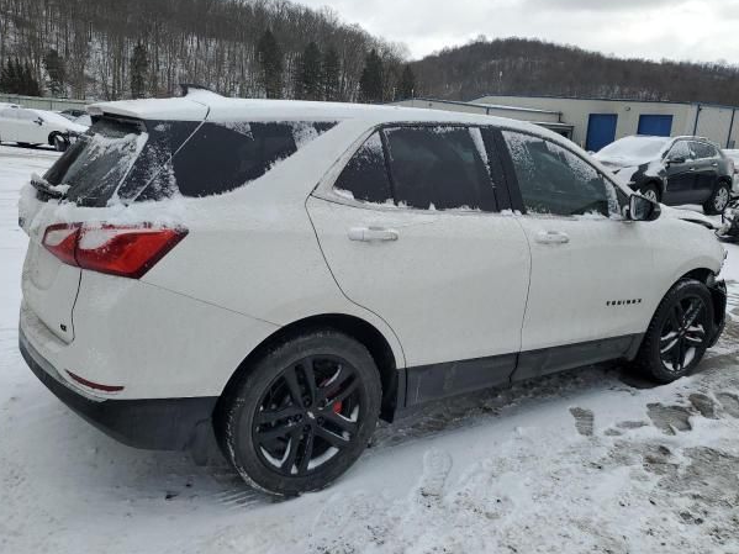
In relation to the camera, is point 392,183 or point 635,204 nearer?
point 392,183

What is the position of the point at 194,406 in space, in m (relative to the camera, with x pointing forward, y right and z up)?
(2.42, -0.70, -0.52)

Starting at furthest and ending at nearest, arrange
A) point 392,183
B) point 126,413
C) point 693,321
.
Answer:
point 693,321, point 392,183, point 126,413

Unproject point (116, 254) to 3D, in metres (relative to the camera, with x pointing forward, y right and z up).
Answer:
(2.19, -0.92, 0.08)

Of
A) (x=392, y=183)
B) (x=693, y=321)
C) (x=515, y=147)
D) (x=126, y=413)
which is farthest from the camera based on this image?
(x=693, y=321)

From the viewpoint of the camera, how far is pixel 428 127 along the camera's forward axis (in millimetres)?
3083

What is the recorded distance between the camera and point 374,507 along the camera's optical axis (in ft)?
8.92

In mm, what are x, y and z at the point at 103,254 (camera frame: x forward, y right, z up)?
(2189, -969, 81)

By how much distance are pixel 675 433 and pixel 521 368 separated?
103 cm

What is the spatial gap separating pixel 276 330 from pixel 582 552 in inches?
61.4

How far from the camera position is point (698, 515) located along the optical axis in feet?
9.13

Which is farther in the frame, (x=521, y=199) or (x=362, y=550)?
(x=521, y=199)

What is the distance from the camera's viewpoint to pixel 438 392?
3.12 m

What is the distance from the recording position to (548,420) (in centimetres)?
368

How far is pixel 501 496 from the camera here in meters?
2.83

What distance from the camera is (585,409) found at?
12.7 feet

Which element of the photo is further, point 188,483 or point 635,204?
point 635,204

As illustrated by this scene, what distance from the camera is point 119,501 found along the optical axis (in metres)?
2.69

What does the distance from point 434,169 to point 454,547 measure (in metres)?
1.74

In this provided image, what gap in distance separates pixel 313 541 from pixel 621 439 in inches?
75.9

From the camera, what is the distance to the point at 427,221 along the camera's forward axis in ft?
9.48

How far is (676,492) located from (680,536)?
36cm

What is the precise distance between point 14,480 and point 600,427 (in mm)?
3120
